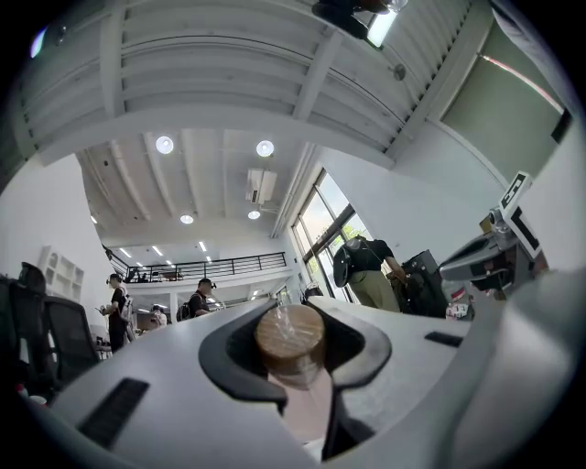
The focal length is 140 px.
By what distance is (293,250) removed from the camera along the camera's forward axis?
6.55 m

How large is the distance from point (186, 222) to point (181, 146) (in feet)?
9.45

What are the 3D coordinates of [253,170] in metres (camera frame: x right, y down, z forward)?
(-1.371, -2.169, 4.554)

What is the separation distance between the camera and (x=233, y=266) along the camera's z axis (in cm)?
606.9

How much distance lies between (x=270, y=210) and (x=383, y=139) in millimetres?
5335

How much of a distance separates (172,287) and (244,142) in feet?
19.95

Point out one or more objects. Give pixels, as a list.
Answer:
- bottle (288,336)

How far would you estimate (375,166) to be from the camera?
2.47 metres

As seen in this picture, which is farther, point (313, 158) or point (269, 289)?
point (269, 289)

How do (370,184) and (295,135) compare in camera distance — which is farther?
(370,184)

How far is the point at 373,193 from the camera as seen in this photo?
2.63m

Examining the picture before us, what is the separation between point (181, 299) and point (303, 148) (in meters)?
7.68

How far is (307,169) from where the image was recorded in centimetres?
478.9

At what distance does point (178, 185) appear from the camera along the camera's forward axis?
446.5 centimetres

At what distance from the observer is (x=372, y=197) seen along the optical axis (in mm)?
2663

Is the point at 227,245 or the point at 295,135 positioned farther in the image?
the point at 227,245

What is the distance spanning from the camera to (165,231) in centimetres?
510.3

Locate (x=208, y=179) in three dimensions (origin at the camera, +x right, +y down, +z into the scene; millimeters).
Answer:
(-3343, -2083, 4838)
